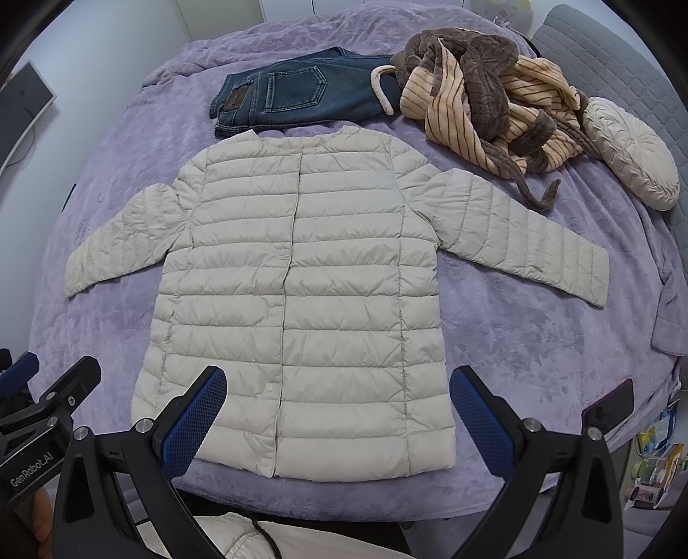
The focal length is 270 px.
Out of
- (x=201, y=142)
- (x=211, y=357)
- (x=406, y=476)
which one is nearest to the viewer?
(x=406, y=476)

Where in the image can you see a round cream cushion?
[632, 151]

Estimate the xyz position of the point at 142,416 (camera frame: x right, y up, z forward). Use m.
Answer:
(-0.277, -0.175, 0.270)

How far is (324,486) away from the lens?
256mm

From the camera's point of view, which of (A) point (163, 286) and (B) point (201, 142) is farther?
(B) point (201, 142)

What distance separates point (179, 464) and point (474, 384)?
115 millimetres

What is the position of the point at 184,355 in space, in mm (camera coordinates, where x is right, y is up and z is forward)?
(-207, -84, 309)

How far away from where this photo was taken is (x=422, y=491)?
0.828ft

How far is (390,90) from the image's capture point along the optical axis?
42.4 centimetres

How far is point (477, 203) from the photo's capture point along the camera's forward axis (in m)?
0.352

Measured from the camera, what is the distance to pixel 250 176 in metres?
0.400

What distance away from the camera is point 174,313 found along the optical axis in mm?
327

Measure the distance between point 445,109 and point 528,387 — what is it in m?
0.472

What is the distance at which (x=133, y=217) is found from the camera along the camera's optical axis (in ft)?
1.255

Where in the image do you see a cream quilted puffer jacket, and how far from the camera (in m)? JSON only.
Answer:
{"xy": [301, 293], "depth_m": 0.327}

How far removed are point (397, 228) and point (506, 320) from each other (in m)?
0.207

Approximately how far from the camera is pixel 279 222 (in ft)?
1.208

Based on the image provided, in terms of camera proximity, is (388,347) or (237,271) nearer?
(388,347)

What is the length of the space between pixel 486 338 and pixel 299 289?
260 millimetres
